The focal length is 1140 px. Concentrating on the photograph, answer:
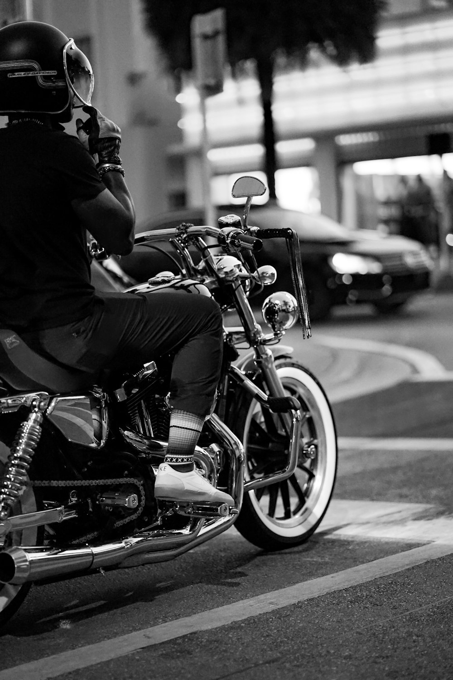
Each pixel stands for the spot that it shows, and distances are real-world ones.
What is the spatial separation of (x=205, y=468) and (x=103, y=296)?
80 centimetres

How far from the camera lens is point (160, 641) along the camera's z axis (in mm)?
3670

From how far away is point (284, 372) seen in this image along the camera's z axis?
4.90m

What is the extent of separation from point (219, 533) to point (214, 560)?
56 cm

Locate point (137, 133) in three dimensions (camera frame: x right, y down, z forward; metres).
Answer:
(-1.19, -2.77, 15.38)

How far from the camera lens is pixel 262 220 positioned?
16.2 metres

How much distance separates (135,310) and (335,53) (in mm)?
17400

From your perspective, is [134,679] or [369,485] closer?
[134,679]

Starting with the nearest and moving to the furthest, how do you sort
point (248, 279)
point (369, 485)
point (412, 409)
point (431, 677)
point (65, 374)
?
point (431, 677)
point (65, 374)
point (248, 279)
point (369, 485)
point (412, 409)

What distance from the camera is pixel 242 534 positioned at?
15.8ft

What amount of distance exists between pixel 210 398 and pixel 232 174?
24216mm

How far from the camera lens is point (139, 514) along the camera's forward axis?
4.07 meters

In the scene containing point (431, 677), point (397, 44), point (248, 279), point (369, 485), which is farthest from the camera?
point (397, 44)

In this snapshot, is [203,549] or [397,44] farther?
[397,44]

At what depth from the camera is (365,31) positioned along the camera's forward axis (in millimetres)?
20578

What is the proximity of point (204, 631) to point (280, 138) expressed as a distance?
23396 millimetres

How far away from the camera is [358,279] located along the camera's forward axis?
16.1 metres

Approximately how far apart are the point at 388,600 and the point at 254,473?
977mm

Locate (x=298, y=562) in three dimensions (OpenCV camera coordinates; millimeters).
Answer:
(291, 902, 4641)

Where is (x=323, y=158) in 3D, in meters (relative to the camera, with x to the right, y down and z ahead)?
(2.23, -4.19, 26.42)

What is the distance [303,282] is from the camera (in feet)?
14.3

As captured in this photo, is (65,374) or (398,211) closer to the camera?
(65,374)

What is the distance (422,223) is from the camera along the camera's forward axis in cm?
2442
